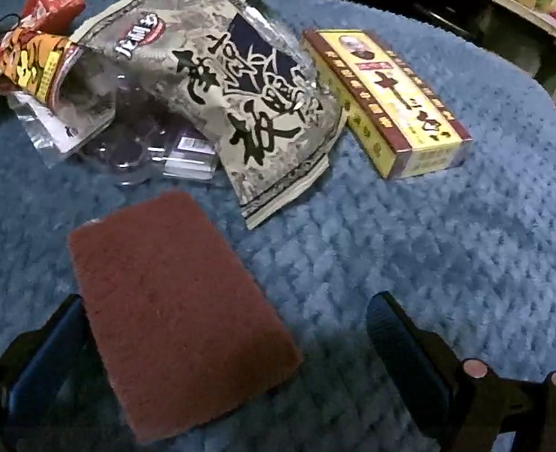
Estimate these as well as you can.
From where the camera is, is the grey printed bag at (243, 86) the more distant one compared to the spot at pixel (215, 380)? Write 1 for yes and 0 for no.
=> 1
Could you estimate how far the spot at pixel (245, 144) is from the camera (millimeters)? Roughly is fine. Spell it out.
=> one hundred thirty-one millimetres
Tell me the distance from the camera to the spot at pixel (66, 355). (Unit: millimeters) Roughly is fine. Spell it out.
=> eighty-five millimetres
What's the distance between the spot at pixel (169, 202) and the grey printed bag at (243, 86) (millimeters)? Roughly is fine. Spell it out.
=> fifty-five millimetres
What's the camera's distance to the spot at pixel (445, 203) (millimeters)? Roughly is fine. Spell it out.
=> one hundred sixty-seven millimetres
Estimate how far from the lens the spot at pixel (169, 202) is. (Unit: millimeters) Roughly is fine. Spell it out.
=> one hundred twenty-eight millimetres
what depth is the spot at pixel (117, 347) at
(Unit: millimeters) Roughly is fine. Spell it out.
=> ninety-five millimetres
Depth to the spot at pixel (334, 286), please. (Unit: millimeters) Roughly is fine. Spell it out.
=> one hundred thirty-four millimetres
